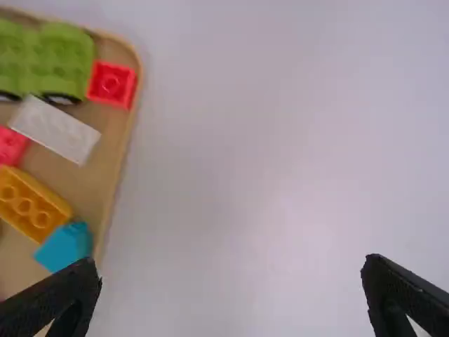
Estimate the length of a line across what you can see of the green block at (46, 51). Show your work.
Real size ≈ 5.9 cm
Opposite edges: (44, 98), (48, 23)
Apparent size = √((48 − 44)² + (98 − 23)²) = 75 px
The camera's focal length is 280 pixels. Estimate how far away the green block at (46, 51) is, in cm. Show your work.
Depth = focal length × real size ÷ apparent size = 280 × 5.9 ÷ 75 = 22.0 cm
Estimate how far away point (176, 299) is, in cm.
24.6
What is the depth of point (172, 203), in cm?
24.9
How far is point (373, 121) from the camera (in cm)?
27.4
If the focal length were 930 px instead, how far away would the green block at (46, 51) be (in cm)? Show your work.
Depth = focal length × real size ÷ apparent size = 930 × 5.9 ÷ 75 = 73.2 cm
